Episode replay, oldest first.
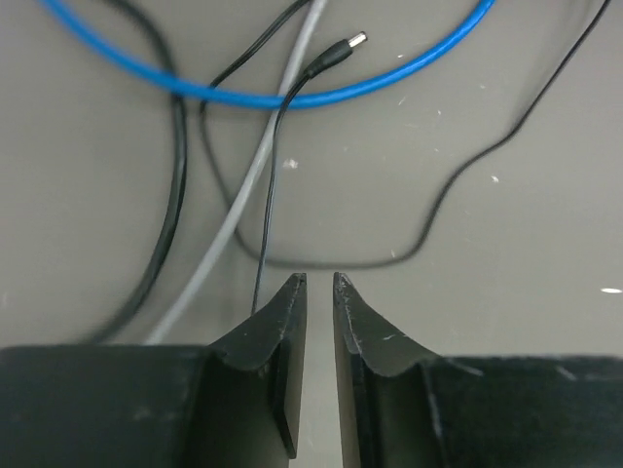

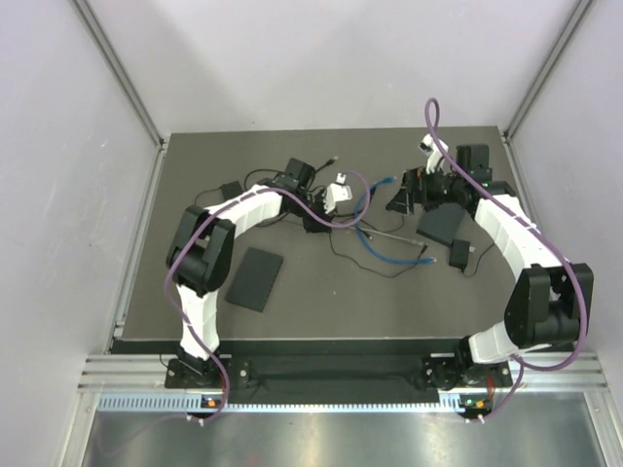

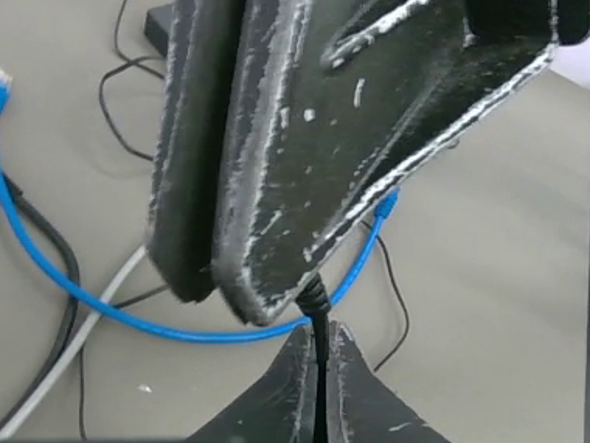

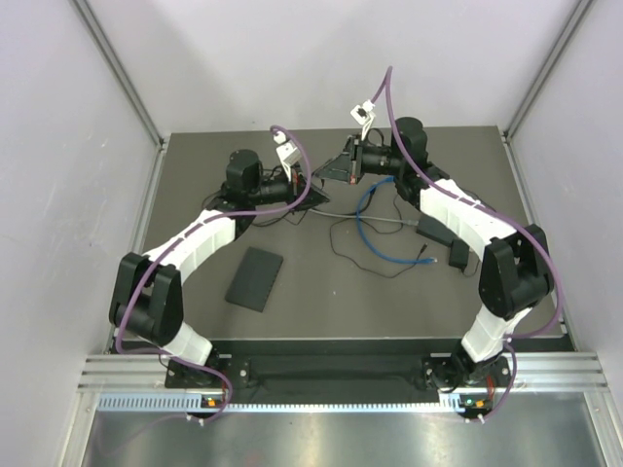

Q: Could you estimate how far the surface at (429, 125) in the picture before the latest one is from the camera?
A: 10.3 cm
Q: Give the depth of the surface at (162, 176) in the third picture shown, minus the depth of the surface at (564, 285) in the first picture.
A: -12.0 cm
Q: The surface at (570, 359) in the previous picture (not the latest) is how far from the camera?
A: 46.4 cm
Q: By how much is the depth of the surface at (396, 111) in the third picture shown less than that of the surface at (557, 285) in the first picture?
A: 10.1 cm
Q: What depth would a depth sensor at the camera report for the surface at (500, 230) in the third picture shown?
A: 52.1 cm
